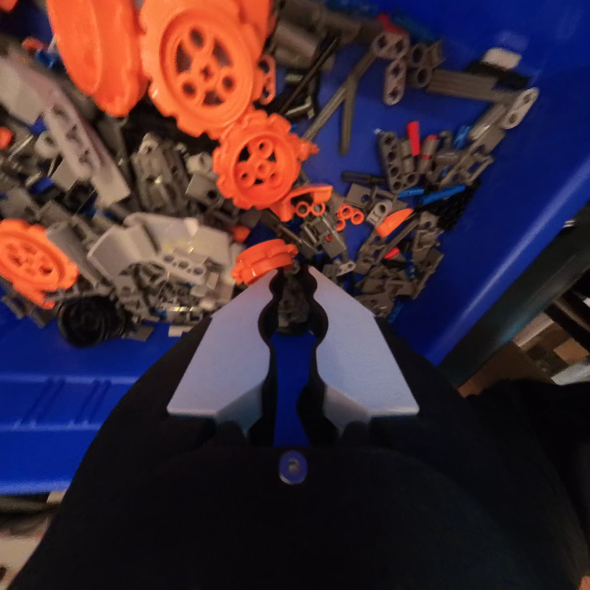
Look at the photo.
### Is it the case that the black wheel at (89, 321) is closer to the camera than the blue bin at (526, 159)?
no

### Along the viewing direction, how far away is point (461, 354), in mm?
232

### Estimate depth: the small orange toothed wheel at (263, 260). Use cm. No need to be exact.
12

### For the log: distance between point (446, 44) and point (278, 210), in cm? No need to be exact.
10

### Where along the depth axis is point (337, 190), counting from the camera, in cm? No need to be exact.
14

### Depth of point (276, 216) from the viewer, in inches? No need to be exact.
5

